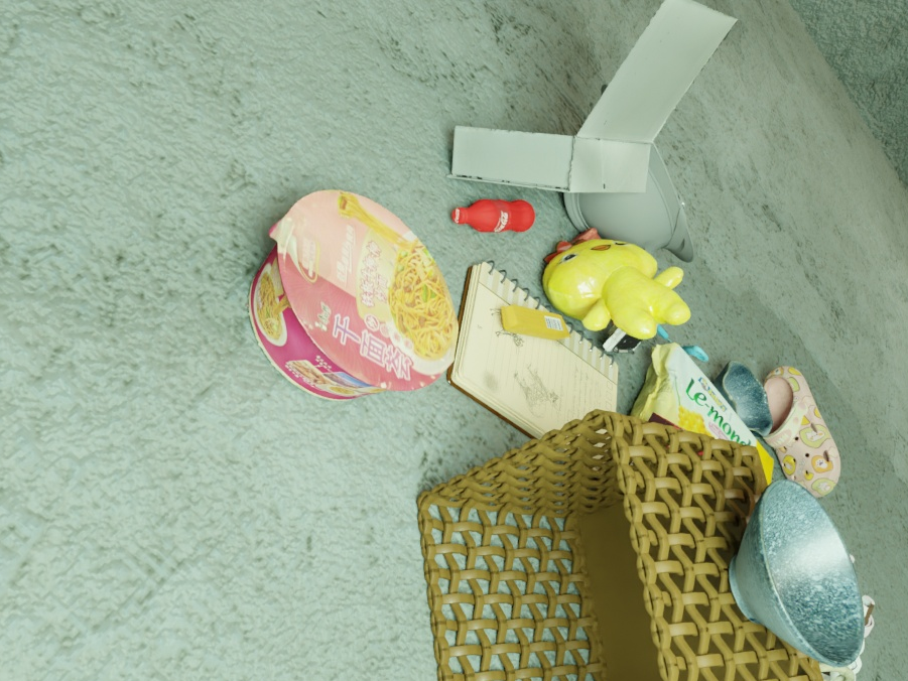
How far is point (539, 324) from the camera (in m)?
0.949
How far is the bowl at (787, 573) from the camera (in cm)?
67.8
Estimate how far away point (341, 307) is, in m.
0.722
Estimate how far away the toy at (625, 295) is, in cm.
102.7
